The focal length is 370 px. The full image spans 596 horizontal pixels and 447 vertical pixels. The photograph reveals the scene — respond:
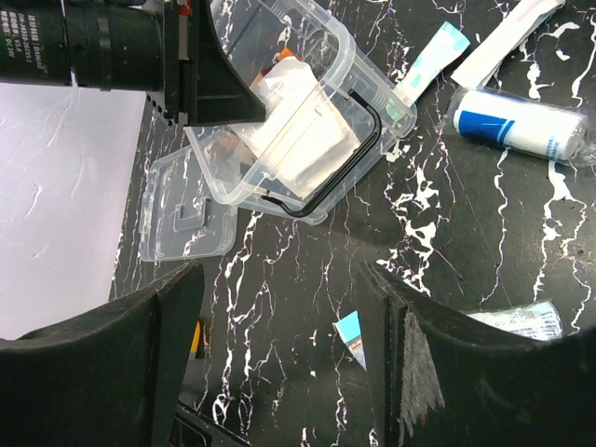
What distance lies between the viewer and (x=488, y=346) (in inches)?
2.03

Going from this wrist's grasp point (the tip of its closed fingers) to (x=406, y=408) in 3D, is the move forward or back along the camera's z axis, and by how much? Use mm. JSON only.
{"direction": "back", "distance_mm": 63}

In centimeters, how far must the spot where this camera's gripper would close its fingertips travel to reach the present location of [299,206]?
18.2

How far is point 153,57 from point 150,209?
426mm

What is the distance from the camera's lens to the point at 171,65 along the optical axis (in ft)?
0.84

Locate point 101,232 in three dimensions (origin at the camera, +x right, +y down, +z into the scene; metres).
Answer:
(-0.388, 0.011, 0.714)

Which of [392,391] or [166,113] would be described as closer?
[392,391]

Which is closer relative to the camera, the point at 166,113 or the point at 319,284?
the point at 166,113

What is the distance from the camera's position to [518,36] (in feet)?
0.91

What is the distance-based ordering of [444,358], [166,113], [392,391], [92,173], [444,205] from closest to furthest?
[444,358] < [392,391] < [166,113] < [444,205] < [92,173]

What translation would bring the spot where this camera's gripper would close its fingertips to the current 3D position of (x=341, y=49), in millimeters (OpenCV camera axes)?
(37, -137, 98)

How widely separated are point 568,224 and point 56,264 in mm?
754

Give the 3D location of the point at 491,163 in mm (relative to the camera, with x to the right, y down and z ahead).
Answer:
(151, -50, 285)

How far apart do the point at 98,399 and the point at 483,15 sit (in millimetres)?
377

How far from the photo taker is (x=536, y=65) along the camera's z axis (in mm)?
275

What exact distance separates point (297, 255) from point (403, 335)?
314 millimetres

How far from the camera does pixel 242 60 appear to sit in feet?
1.77

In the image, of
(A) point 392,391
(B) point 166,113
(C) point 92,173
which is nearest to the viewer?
(A) point 392,391

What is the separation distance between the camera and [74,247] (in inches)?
26.82

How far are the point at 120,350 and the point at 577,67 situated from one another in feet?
1.08

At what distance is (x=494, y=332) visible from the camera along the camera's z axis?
0.243 feet

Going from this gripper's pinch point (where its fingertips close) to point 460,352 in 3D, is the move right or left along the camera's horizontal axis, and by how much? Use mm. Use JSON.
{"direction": "right", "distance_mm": 34}

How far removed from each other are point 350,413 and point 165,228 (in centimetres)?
41.2

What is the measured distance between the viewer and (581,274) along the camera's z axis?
0.24 m

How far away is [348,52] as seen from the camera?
243 mm

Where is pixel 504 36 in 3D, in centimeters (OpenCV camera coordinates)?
(16.3, -15.1, 28.7)

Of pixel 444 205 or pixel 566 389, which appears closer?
pixel 566 389
